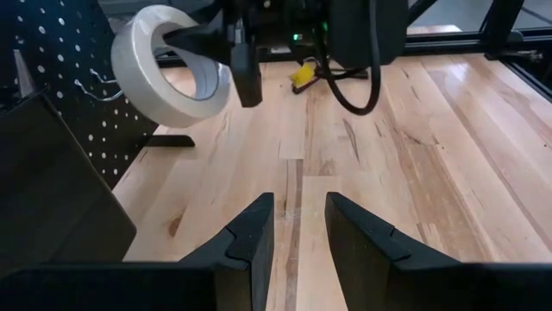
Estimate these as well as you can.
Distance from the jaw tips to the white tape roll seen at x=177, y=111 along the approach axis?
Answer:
Around 15.0 centimetres forward.
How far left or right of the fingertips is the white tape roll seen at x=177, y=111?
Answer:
Estimate: 10.0 centimetres to the left.
